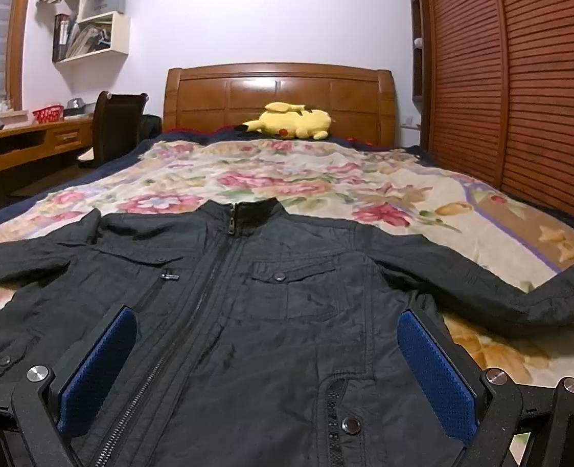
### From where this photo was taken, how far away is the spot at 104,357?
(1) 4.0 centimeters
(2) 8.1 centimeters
2

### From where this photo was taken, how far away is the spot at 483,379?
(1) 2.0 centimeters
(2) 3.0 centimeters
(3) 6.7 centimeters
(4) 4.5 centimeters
3

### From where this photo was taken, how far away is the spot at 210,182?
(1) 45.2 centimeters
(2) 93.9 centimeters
2

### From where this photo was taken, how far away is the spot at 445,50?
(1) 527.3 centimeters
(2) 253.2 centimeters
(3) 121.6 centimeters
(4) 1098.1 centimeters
3

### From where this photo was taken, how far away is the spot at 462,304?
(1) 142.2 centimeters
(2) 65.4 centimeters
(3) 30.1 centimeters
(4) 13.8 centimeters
3

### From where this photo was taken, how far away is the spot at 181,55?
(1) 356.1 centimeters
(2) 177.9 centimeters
2

